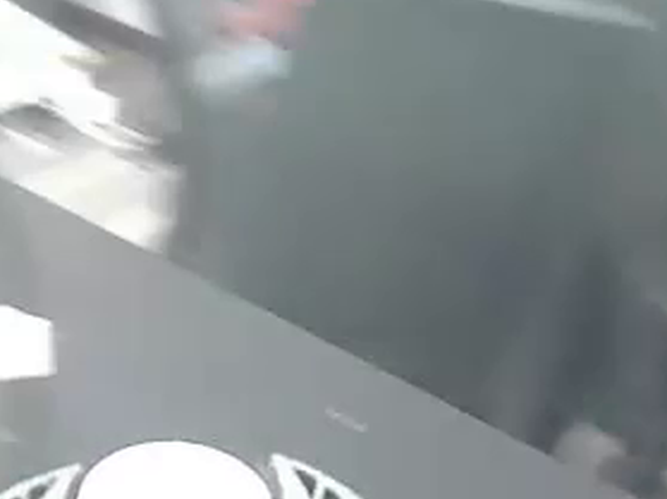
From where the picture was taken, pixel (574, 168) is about 0.809 m away.
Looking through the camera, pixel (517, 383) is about 0.896 m away.
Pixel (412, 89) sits 0.832 m from the camera.
